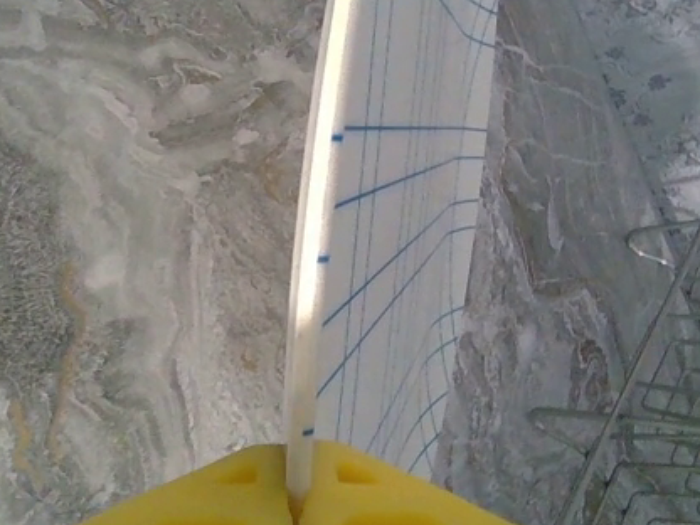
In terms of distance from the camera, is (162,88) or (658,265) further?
(658,265)

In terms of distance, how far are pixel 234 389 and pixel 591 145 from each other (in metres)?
0.283

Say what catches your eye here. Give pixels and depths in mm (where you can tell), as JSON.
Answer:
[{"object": "plate", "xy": [404, 133]}, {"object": "rack", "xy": [682, 470], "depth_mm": 486}]

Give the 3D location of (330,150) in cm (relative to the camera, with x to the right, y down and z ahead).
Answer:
(-0.2, -1.3, 7.7)

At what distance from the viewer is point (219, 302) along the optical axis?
9.51 inches

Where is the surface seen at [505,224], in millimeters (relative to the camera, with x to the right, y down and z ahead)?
(81, -20, 358)

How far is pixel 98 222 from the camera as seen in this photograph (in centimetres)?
21.1

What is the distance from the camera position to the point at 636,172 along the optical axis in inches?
18.02

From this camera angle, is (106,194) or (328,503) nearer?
(328,503)

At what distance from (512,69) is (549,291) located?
4.92 inches

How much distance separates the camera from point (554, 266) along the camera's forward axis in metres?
0.388

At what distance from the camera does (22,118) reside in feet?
0.639

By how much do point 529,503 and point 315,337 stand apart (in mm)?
330

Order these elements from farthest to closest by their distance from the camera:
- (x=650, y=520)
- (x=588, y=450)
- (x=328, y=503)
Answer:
1. (x=650, y=520)
2. (x=588, y=450)
3. (x=328, y=503)

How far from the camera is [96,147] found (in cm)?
21.1

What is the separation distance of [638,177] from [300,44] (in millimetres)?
286

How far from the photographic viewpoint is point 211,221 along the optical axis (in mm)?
239

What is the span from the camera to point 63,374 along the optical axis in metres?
0.203
